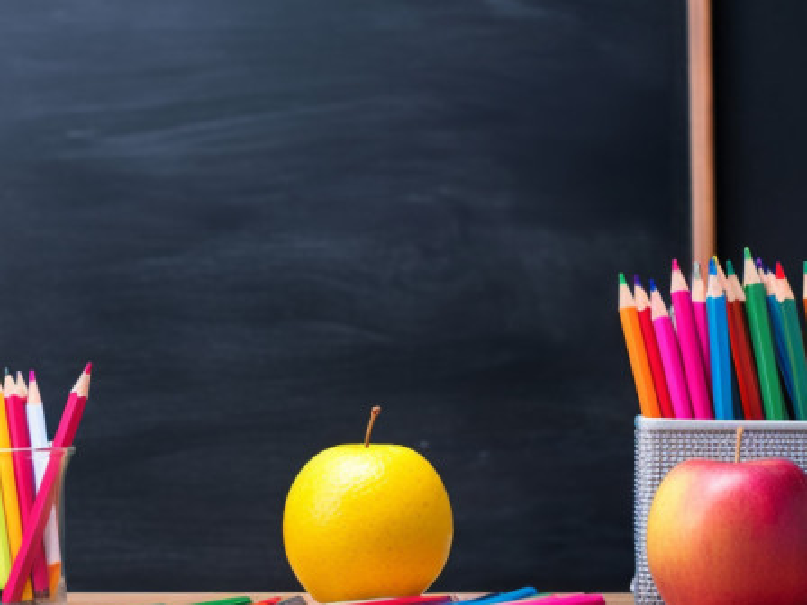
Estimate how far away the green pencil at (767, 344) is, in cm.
95.3
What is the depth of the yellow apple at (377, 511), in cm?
98.3
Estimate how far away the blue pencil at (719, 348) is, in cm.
94.8
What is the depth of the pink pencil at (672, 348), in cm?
95.7
